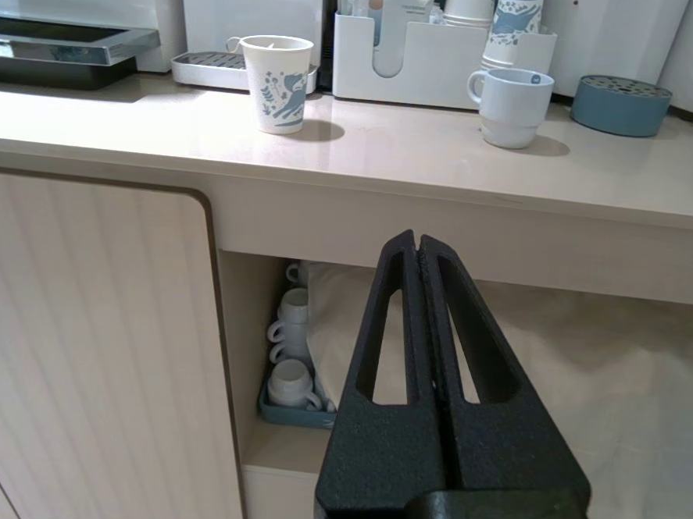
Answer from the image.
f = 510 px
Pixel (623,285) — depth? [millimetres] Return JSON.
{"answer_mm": 514}
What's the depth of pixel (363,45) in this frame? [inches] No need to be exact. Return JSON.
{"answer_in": 25}
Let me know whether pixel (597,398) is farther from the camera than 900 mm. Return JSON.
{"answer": false}
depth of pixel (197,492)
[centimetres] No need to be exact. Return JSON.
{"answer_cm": 80}
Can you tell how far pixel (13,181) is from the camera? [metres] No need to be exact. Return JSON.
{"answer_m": 0.52}
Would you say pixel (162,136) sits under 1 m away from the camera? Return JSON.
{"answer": true}
